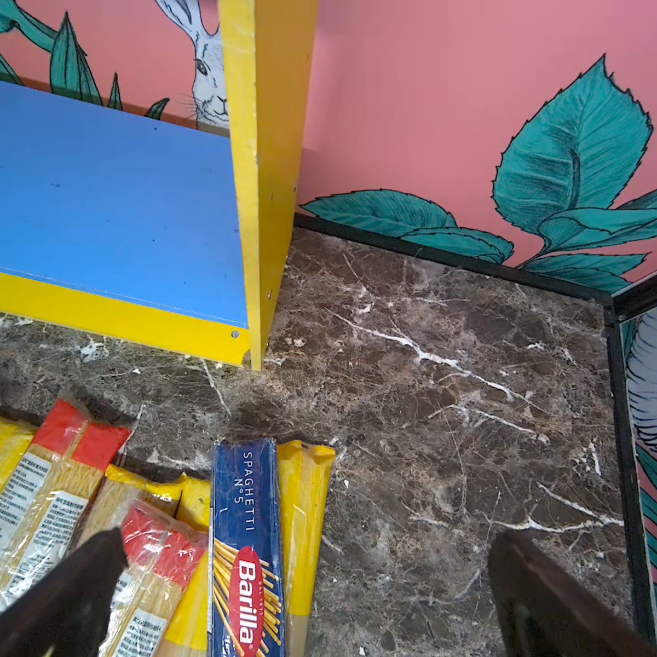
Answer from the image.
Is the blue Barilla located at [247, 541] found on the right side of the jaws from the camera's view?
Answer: No
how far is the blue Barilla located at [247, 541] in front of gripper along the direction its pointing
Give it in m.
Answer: ~0.173m
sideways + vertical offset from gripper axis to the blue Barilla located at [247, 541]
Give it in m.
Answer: 0.056m to the left, 0.233m down
